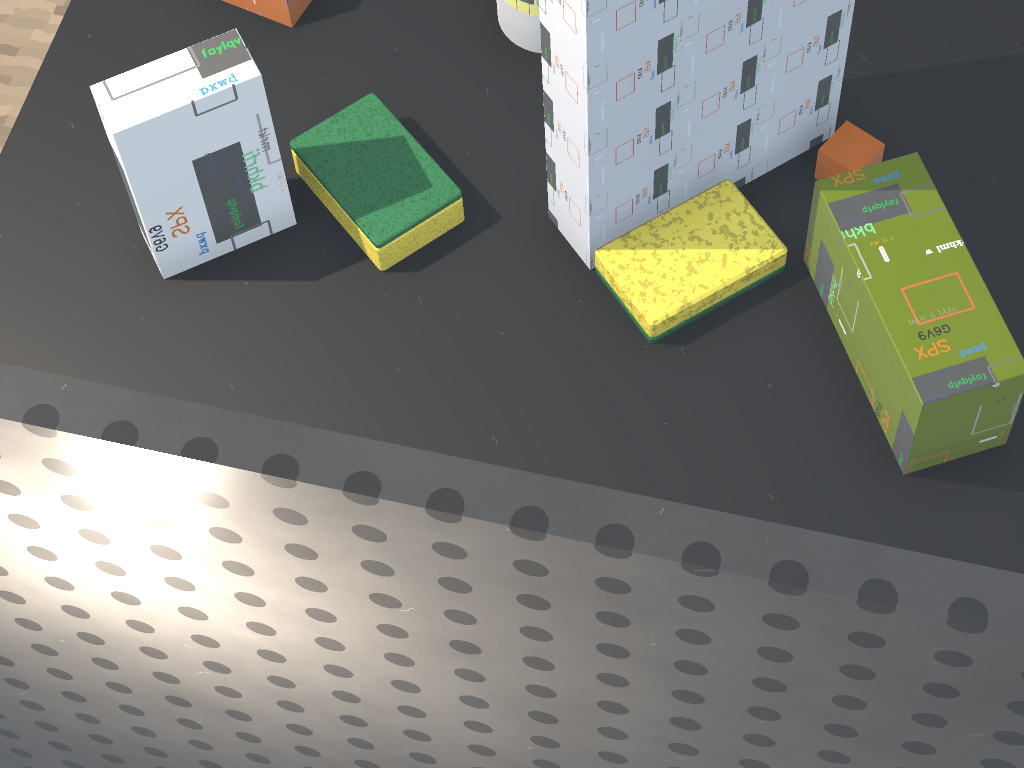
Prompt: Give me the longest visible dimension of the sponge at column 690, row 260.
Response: 0.11 m

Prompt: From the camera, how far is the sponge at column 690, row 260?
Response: 1.32 m

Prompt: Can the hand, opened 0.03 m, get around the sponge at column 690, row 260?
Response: no

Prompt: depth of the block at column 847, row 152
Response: 1.35 m

